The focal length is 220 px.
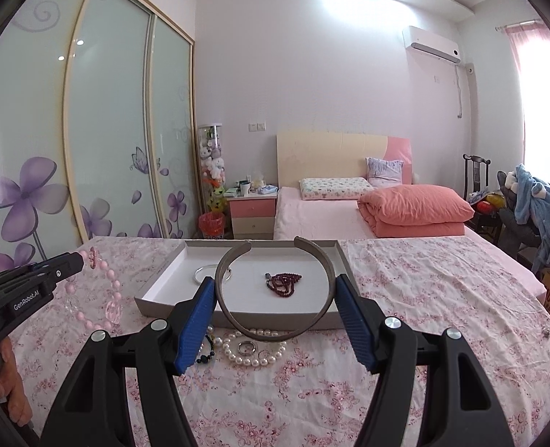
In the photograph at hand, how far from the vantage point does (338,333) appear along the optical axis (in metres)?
0.250

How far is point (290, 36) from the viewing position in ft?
5.717

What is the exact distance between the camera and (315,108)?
6.634 ft

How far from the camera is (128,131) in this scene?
114.4 cm

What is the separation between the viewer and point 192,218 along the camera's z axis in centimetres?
218.2

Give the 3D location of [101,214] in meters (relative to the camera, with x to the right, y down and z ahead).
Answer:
(-0.961, -0.051, 0.970)

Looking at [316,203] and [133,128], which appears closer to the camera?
[133,128]

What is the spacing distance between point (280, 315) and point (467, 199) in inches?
97.29

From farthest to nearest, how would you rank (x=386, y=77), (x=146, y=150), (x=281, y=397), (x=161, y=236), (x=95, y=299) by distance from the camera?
1. (x=386, y=77)
2. (x=161, y=236)
3. (x=146, y=150)
4. (x=95, y=299)
5. (x=281, y=397)

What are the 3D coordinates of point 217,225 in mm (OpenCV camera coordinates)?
(-534, 17, 2031)

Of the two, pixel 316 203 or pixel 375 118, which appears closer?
pixel 316 203

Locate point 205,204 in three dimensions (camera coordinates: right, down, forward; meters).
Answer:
(-0.755, -0.209, 2.358)

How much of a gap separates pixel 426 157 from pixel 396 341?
2.775 meters

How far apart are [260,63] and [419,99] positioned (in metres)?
1.808

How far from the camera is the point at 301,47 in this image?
178.6 centimetres

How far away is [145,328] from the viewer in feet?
0.224

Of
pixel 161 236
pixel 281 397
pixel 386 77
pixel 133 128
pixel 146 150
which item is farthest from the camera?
pixel 386 77

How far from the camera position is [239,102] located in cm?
204.0

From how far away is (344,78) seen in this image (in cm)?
188.3

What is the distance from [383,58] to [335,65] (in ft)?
1.956

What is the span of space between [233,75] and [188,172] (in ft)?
3.704

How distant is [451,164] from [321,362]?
9.783 feet

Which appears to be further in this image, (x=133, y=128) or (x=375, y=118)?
(x=375, y=118)
